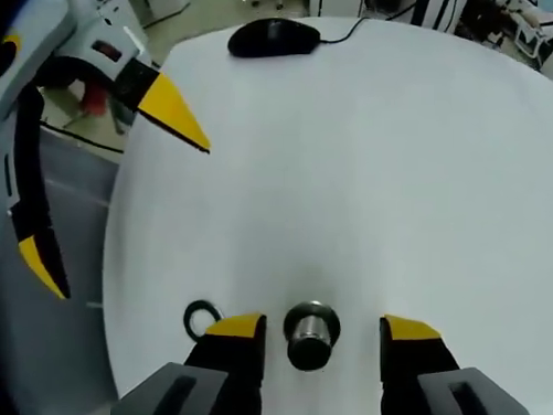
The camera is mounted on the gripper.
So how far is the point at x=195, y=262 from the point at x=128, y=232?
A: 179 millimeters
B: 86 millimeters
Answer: B
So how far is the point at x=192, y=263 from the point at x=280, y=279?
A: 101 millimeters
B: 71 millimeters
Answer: B
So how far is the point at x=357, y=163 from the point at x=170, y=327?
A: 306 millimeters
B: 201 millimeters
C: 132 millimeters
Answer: B
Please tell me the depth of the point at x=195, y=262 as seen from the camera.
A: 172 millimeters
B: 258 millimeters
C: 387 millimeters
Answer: A
